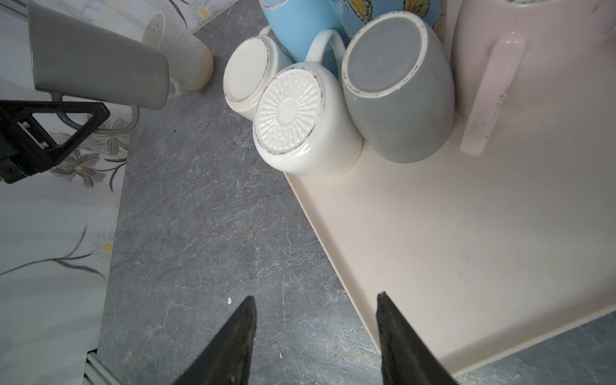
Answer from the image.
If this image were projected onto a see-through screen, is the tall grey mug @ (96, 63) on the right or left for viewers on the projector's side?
left

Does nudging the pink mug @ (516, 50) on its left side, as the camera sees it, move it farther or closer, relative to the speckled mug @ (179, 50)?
farther

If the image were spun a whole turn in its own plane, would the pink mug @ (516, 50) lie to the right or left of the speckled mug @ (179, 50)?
right

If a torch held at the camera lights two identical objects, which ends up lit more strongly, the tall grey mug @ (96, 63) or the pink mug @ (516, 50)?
the pink mug

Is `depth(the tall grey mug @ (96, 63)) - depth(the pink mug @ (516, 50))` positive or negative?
positive

